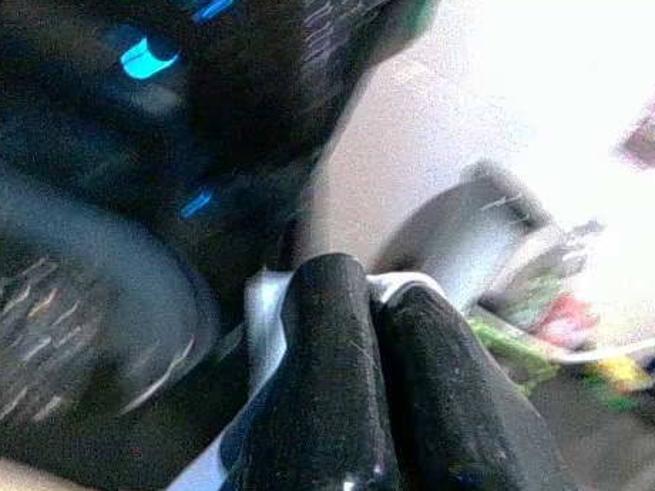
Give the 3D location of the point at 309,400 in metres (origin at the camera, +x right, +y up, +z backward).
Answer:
(-0.002, -0.017, -0.062)

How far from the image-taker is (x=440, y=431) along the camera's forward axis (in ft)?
0.200

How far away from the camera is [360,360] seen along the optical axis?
0.222 feet

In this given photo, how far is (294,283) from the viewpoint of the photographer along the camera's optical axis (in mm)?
94

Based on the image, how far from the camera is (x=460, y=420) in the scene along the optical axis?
61mm

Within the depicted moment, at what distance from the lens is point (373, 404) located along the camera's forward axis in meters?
0.062

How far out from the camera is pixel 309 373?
66 millimetres

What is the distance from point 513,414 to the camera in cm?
6.5

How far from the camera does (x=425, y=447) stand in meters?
0.062

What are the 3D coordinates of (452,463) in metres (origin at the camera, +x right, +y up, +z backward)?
(0.013, -0.022, -0.058)

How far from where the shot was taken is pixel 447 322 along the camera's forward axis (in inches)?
3.06
